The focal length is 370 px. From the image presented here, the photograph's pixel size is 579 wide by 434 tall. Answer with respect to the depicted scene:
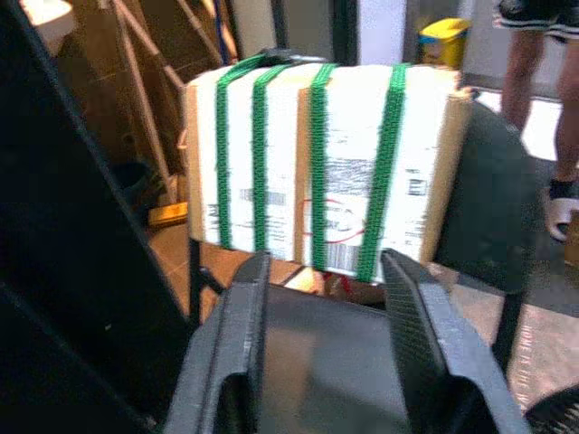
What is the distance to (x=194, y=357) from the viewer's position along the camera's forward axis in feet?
0.223

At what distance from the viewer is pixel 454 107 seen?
0.257 metres

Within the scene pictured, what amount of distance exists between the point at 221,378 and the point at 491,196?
0.339m

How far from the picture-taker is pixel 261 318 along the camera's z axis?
77mm

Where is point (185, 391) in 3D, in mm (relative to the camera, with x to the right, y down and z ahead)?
(-18, 31, 62)

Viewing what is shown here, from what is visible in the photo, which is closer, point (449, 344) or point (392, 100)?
point (449, 344)

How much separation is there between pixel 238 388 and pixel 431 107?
24.6 cm

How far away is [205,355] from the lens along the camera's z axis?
68 mm

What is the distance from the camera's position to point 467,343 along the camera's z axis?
0.069 metres

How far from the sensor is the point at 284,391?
0.483 meters

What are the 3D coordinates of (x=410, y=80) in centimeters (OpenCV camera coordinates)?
(8.8, -9.4, 26.7)

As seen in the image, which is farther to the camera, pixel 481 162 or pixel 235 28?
pixel 235 28

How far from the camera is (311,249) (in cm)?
33.0

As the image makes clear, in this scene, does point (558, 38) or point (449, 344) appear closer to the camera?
point (449, 344)

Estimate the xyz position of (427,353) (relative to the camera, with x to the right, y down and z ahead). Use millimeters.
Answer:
(27, 28, 71)

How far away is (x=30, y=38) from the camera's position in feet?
1.029

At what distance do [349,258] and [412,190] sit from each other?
79mm

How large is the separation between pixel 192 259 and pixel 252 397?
47.6 cm

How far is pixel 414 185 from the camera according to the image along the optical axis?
0.910ft

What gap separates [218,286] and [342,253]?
316 mm

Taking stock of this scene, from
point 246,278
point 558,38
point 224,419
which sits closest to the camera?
point 224,419

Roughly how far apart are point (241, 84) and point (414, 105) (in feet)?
0.485

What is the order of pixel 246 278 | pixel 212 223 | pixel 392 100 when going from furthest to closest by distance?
1. pixel 212 223
2. pixel 392 100
3. pixel 246 278
